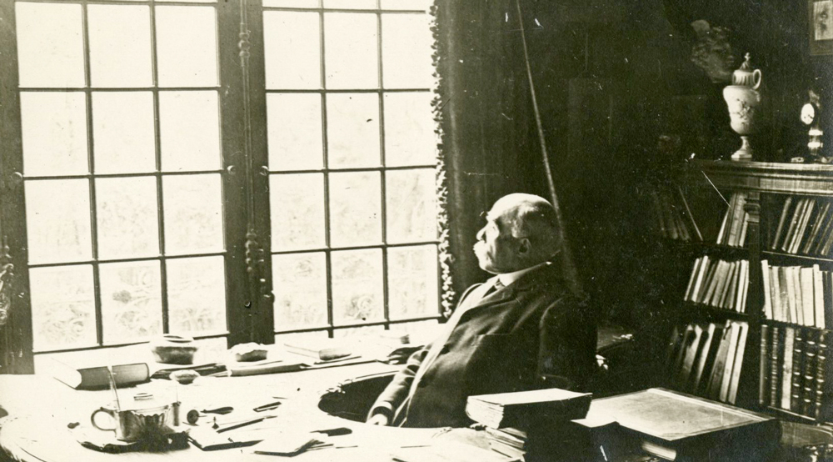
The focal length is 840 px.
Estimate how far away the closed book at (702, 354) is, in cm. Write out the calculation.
Edges: (712, 323), (691, 392)
Actual size: about 34.4 cm
Apparent size = sqrt((712 - 691)^2 + (392 - 323)^2) = 72 px
Depth = focal length * actual size / apparent size = 840 * 34.4 / 72 = 401.3 cm
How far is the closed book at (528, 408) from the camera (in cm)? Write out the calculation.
Edges: (466, 414), (591, 402)
Actual size: about 31.7 cm
Apparent size = sqrt((591 - 466)^2 + (414 - 402)^2) = 126 px
Depth = focal length * actual size / apparent size = 840 * 31.7 / 126 = 211.3 cm
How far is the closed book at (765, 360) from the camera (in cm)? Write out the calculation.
Edges: (765, 324), (764, 405)
Actual size: about 36.1 cm
Apparent size = sqrt((765 - 764)^2 + (405 - 324)^2) = 81 px
Depth = focal length * actual size / apparent size = 840 * 36.1 / 81 = 374.4 cm
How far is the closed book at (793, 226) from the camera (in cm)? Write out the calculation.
Edges: (801, 197), (784, 252)
Actual size: about 24.6 cm
Apparent size = sqrt((801 - 784)^2 + (252 - 197)^2) = 58 px
Depth = focal length * actual size / apparent size = 840 * 24.6 / 58 = 356.3 cm
